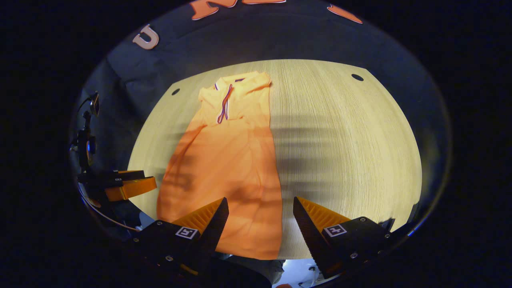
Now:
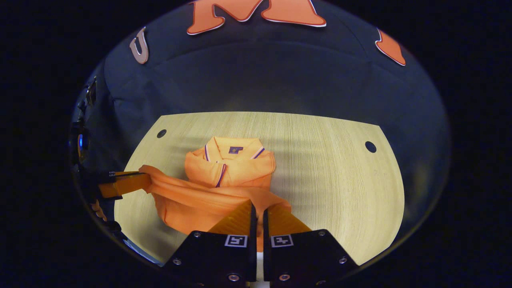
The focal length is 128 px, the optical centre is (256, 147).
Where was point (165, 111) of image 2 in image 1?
[176, 78]
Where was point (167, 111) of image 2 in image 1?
[178, 78]
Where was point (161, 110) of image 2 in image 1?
[172, 78]
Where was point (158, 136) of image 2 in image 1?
[173, 94]
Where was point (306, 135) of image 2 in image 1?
[295, 68]
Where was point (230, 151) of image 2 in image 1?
[235, 81]
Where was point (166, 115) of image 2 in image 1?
[177, 82]
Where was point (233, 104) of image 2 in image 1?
[234, 58]
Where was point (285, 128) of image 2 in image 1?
[278, 66]
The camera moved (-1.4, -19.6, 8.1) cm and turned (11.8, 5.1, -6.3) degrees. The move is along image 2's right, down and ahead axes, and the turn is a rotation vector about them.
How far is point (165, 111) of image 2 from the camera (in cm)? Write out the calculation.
In image 1: (176, 78)
Lens distortion: too large to triangulate
Depth: about 52.1 cm
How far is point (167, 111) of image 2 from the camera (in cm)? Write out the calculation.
In image 1: (178, 78)
Lens distortion: too large to triangulate
Depth: about 51.9 cm
